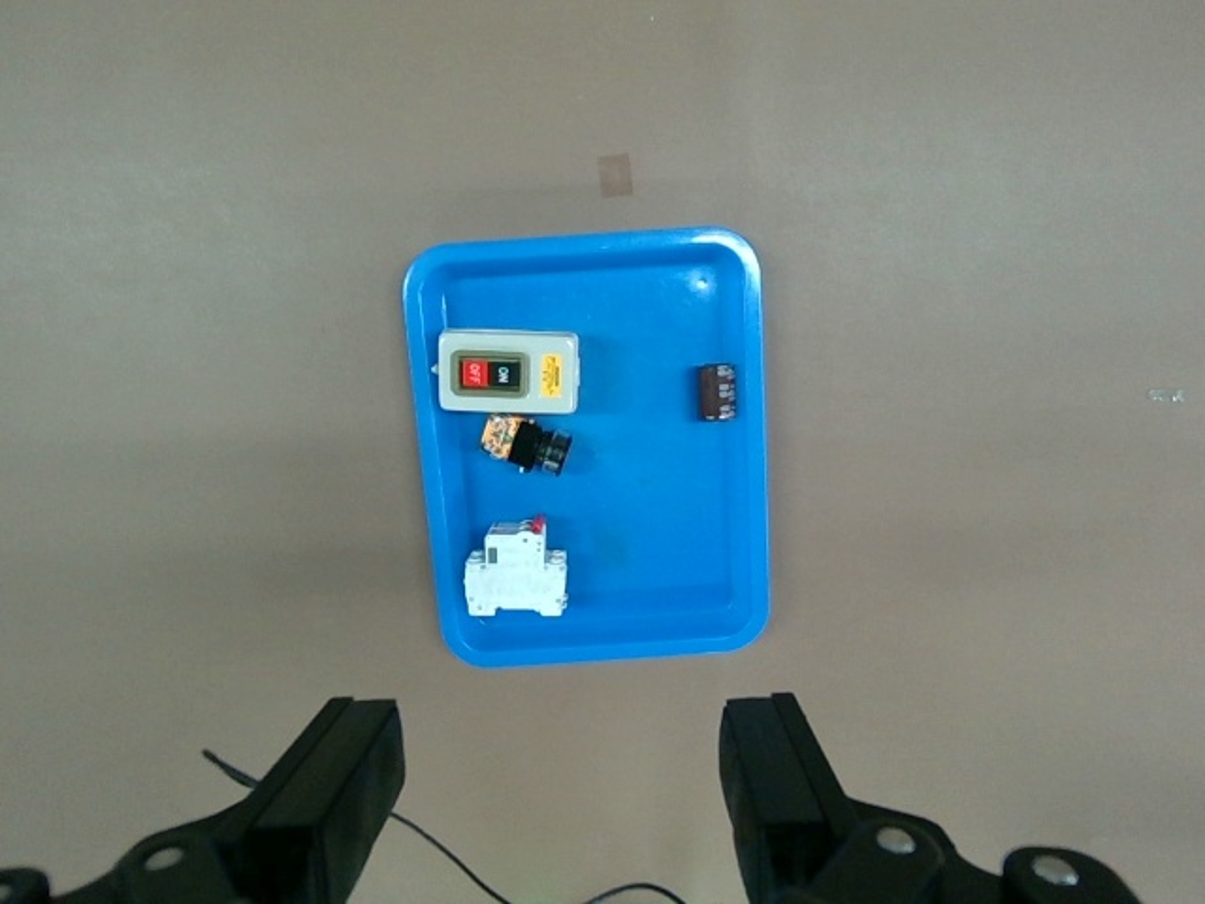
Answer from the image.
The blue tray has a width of 26 cm.
